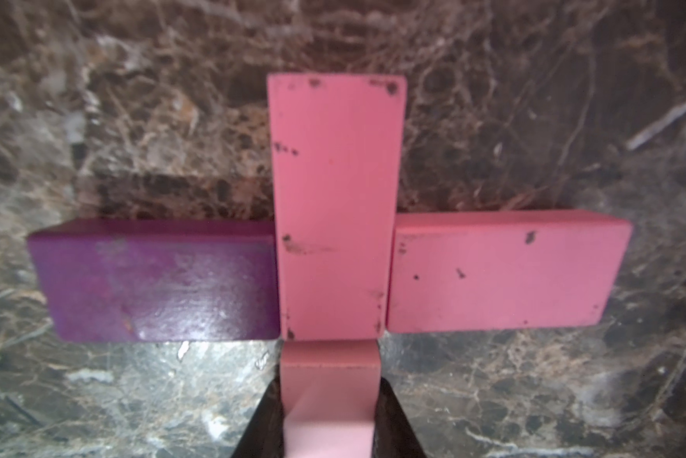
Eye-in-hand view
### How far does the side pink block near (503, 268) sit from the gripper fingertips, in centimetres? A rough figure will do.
approx 7 centimetres

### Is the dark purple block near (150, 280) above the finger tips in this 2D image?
Yes.

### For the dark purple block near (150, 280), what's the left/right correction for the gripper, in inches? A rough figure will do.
Looks like 2 inches to the left.

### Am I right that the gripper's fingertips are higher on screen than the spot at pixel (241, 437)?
Yes.

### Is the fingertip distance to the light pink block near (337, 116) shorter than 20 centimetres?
Yes

